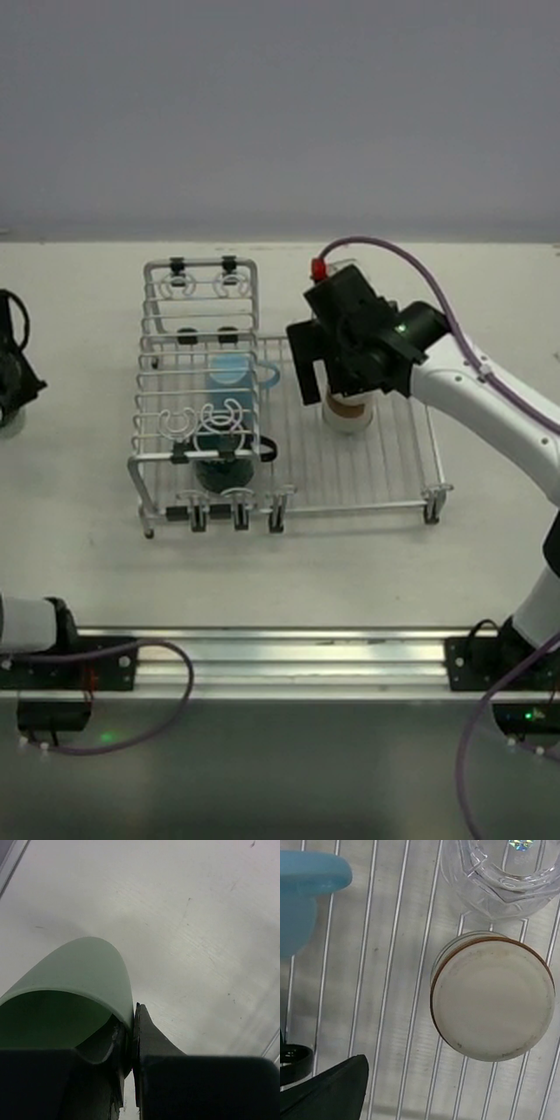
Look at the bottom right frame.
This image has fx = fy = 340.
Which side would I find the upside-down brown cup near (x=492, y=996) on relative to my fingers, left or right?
right

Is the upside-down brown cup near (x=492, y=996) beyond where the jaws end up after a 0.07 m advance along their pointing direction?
nope

